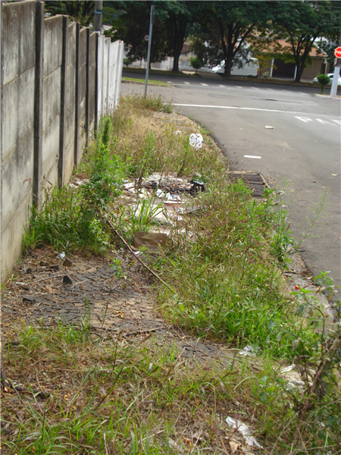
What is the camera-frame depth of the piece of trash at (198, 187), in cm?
621.1
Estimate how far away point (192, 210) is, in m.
5.121
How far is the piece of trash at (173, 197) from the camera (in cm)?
593.9
